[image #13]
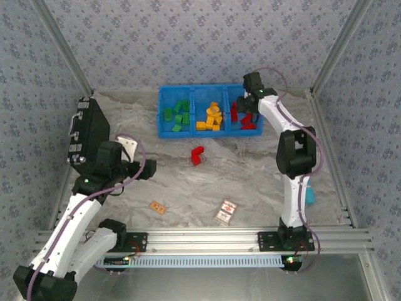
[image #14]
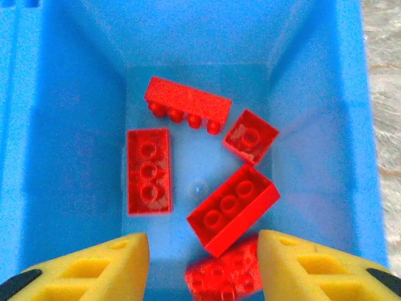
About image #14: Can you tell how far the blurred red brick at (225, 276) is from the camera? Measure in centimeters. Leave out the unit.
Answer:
17.3
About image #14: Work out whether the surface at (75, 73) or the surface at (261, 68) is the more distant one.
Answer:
surface at (261, 68)
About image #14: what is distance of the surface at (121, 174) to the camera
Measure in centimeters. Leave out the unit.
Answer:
20.0
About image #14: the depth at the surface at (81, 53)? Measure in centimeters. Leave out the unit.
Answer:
14.0
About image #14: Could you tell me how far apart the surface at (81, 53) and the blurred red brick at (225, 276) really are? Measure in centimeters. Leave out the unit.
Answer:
17.2
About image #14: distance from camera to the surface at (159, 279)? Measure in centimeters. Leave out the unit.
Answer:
19.5
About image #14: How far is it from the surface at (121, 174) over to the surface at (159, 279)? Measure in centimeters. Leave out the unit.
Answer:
9.0
